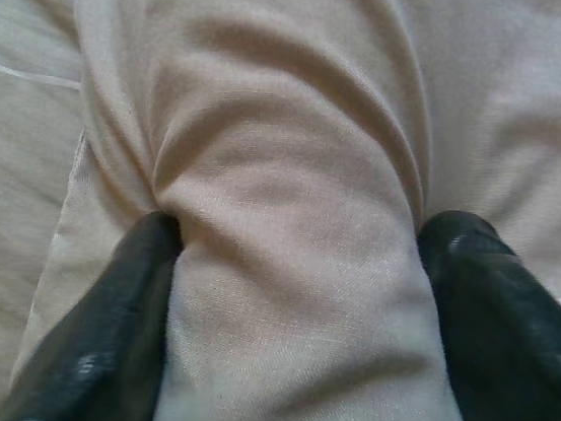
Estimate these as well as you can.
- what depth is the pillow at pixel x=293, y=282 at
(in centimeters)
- ~6.2 centimeters
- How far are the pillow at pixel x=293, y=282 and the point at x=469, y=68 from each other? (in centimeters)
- ~6.5 centimeters
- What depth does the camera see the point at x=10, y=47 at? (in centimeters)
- ~12.1 centimeters
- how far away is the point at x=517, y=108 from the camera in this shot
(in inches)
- ~3.8 inches
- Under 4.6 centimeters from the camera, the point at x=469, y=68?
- no
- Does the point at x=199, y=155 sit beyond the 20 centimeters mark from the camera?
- no
